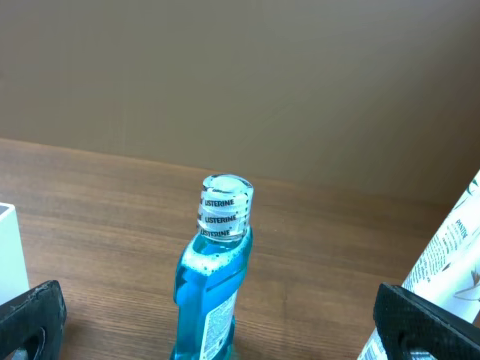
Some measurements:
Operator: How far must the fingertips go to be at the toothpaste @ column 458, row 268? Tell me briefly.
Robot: The toothpaste is 0.162 m away.
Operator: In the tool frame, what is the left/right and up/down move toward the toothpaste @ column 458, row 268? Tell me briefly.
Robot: Move 0.132 m right and 0.053 m down.
